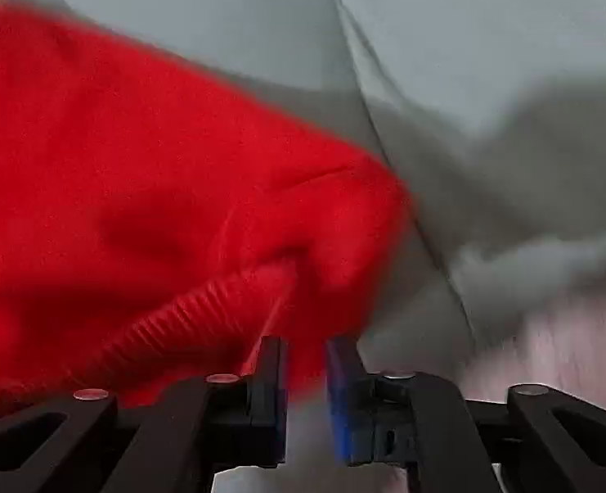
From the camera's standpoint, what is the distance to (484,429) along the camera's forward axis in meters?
0.091

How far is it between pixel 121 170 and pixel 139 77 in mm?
67

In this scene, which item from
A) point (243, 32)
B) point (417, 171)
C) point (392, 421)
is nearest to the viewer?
point (392, 421)

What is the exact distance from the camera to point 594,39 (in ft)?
0.787

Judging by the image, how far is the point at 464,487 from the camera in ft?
0.223

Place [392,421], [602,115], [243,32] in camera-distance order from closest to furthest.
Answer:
[392,421]
[602,115]
[243,32]

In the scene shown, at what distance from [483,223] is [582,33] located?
3.91 inches

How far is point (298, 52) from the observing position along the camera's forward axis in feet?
1.125

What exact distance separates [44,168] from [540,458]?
0.329m

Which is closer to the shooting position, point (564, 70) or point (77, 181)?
point (564, 70)

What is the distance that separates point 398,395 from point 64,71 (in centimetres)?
34.2

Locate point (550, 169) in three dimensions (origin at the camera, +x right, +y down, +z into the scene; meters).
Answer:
(0.109, -0.033, 0.251)

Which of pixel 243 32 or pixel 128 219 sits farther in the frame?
pixel 243 32

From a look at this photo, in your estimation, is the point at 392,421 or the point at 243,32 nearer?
the point at 392,421

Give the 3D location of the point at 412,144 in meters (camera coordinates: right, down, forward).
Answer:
(0.054, -0.050, 0.292)

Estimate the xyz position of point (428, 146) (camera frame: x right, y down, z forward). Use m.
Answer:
(0.060, -0.048, 0.286)

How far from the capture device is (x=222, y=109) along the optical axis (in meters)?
0.318

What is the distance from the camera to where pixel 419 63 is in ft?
0.959

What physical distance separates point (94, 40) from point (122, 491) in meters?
0.368

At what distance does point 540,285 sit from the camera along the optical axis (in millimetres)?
251

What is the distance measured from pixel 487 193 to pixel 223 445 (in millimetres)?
205

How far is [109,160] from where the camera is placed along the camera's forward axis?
1.066ft

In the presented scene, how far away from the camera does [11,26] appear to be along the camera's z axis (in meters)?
0.385
